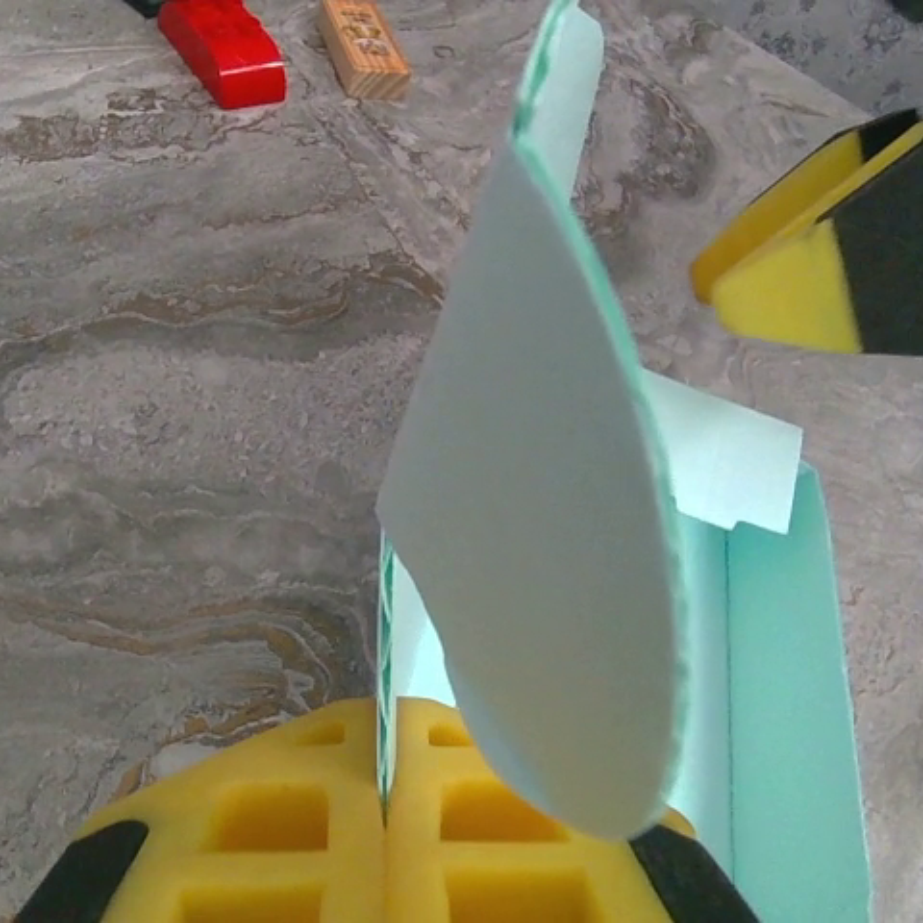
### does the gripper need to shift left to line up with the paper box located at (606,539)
no

